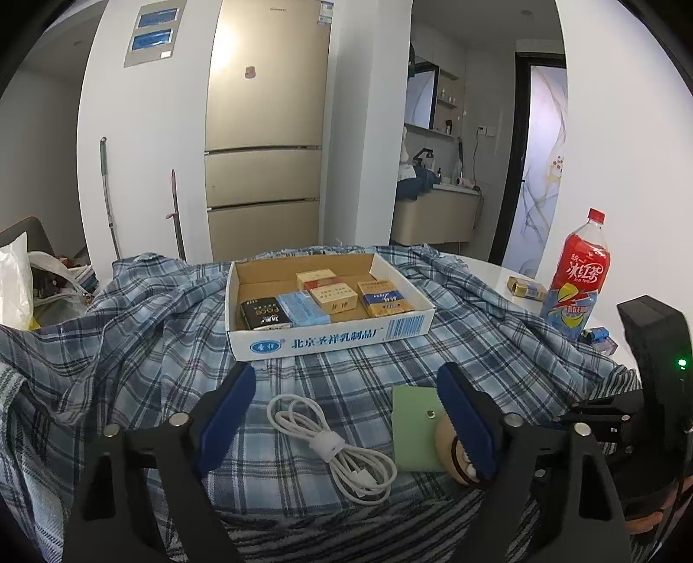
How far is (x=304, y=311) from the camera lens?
0.310 meters

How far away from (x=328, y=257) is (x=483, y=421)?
383 millimetres

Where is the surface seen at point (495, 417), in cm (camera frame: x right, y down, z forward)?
(4.9, 4.1, 7.0)

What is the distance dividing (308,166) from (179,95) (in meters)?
0.966

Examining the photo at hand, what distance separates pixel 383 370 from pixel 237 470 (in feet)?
0.579

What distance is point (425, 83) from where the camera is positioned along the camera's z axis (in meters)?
1.587

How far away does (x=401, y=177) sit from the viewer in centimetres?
144.3

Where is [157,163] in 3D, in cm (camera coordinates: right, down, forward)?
(-108.7, -74.3, 111.5)

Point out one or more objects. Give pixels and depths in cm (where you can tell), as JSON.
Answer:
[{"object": "cardboard box", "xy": [329, 342], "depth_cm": 28.1}, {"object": "small pack", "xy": [526, 288], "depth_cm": 44.6}, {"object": "fridge", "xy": [264, 152], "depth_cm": 97.9}, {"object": "blue plaid shirt", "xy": [130, 325], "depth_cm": 24.8}, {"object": "white bag", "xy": [15, 277]}, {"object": "red ice tea bottle", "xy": [578, 282]}]

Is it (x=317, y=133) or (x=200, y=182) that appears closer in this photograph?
(x=317, y=133)

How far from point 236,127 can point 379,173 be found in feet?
2.602

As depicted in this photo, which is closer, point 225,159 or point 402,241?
point 225,159

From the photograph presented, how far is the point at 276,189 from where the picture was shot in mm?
1083

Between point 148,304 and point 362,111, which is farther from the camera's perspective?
point 362,111

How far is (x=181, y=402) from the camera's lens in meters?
0.188

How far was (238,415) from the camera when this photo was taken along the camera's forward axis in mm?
87

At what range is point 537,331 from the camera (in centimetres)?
29.6

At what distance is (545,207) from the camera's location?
57.75 inches
